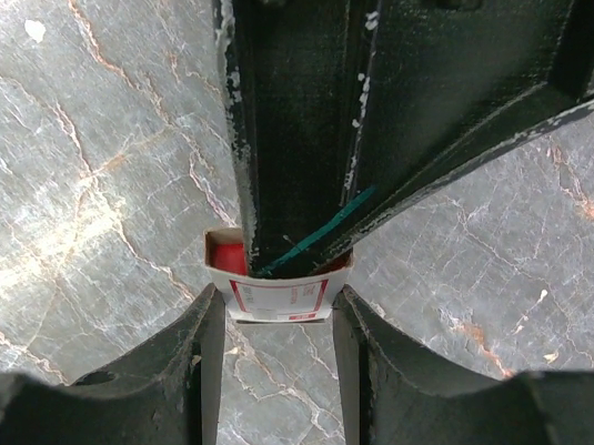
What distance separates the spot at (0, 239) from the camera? It's about 170 millimeters away.
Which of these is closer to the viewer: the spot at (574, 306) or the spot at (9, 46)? It looks like the spot at (9, 46) is nearer.
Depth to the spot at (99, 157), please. About 174 millimeters from the camera.
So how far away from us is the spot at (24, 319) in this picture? Depth: 179 millimeters.
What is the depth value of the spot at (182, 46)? I'd estimate 173 millimeters.
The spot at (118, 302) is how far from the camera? 189 millimeters or so.
